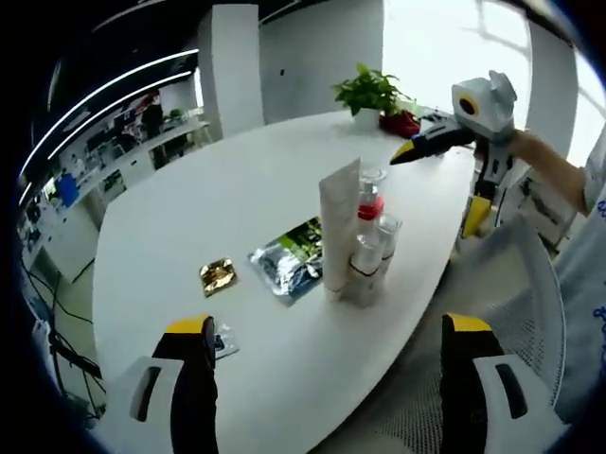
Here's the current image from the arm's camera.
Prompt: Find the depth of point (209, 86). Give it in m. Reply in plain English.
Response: The z-distance from the camera to point (209, 86) is 1.706 metres.

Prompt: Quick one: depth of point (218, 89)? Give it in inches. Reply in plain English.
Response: From the lens, point (218, 89) is about 67.9 inches away.

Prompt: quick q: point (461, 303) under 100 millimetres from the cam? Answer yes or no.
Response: No

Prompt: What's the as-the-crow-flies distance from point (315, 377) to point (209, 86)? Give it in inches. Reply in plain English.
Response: Measured point to point, point (315, 377) and point (209, 86) are 113.5 inches apart.

